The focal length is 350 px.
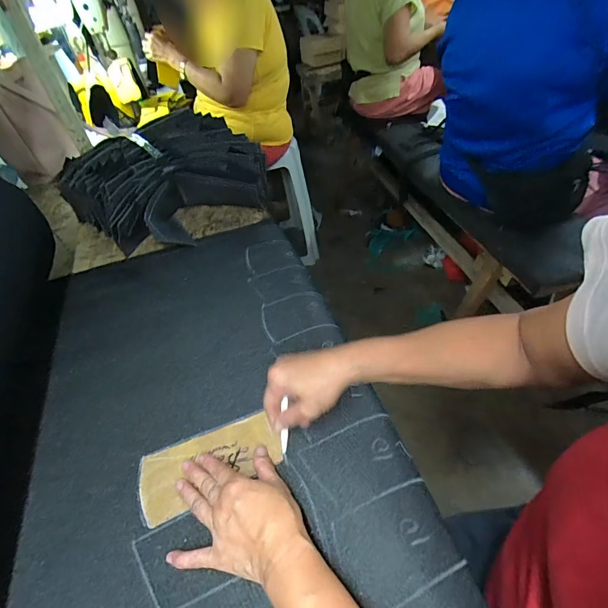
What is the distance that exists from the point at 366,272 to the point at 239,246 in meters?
1.23

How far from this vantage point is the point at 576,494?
0.23 m

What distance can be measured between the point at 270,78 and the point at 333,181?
2.409 ft

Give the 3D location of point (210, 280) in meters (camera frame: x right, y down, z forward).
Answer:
(-0.159, -0.039, 0.601)

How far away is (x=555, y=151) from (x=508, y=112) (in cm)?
15.0

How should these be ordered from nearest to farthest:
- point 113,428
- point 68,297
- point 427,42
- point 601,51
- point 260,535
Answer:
point 260,535, point 113,428, point 68,297, point 601,51, point 427,42

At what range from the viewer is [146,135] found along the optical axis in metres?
0.76

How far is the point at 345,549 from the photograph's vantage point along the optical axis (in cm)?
32.2

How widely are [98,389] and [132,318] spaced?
0.12m

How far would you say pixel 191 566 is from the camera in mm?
319

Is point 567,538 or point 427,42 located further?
point 427,42

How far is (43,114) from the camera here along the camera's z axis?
2.857ft

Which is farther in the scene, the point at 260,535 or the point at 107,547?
the point at 107,547

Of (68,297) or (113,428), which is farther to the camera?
(68,297)

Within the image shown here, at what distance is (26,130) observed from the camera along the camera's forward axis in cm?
85.8

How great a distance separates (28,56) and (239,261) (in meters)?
0.69

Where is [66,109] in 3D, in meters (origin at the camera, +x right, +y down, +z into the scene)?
(-0.579, -0.476, 0.863)

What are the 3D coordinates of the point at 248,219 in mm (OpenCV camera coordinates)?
(-113, -173, 724)

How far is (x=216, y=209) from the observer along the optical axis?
75.8 cm

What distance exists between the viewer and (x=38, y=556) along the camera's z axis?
339mm

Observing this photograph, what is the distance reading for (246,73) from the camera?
107.3 cm

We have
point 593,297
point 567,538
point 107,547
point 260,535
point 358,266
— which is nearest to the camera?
point 567,538

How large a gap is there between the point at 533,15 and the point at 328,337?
810mm
